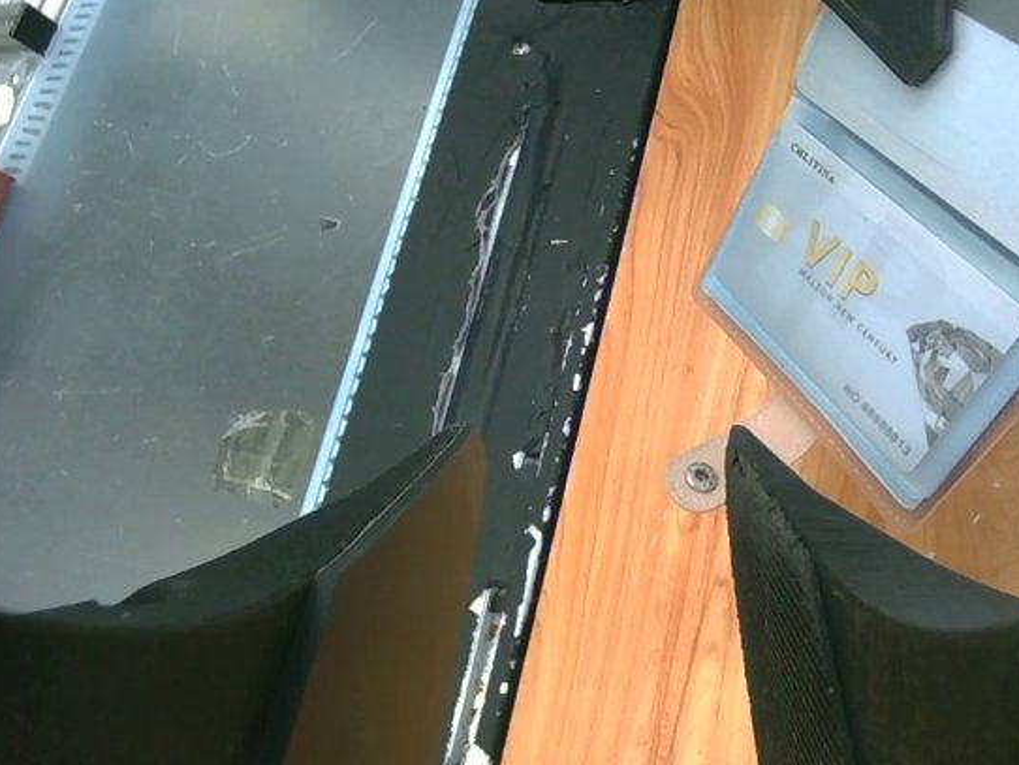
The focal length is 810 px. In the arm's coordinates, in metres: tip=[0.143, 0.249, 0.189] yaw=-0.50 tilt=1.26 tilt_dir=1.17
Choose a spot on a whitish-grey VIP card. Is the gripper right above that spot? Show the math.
Whitish-grey VIP card: at (886, 326)
Spot straight below the gripper: (760, 553)
Gap right in the image ≈ 0.054 m
Gap up in the image ≈ 0.042 m
Image right, in the arm's axes = (cos(yaw), sin(yaw)) = (cos(-0.50), sin(-0.50)) = (0.878, -0.479)
Image up, in the arm's axes = (-sin(yaw), cos(yaw)) = (0.479, 0.878)
Move = gap right · image right + gap up · image up = 0.054 · (0.878, -0.479) + 0.042 · (0.479, 0.878) = (0.068, 0.011) m
New position = tip + move = (0.143, 0.249) + (0.068, 0.011) = (0.211, 0.260) m
Length of the move = √(0.068² + 0.011²) = 0.069 m
Lined up (within 0.02 m)? 0.069 ≥ 0.02, so no
